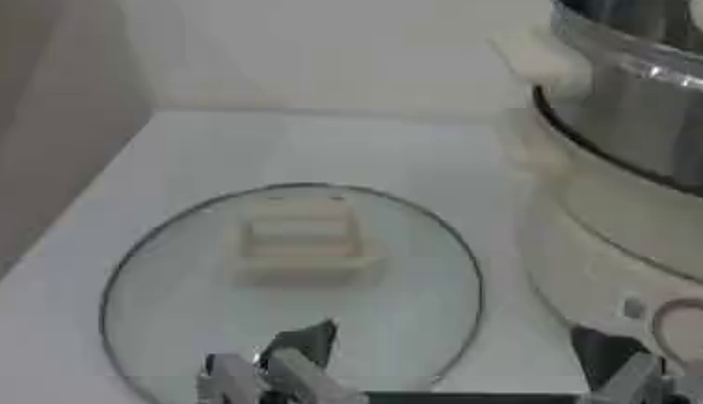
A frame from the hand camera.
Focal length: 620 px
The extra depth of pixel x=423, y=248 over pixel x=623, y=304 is 15 cm.
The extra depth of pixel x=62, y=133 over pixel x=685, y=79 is 56 cm.
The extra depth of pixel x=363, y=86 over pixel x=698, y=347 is 39 cm.
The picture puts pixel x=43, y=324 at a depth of 47 cm.
